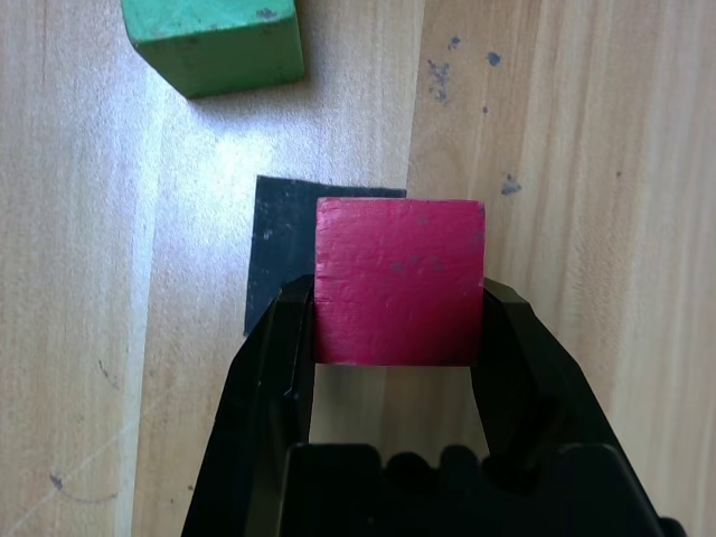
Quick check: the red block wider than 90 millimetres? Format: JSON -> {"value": false}
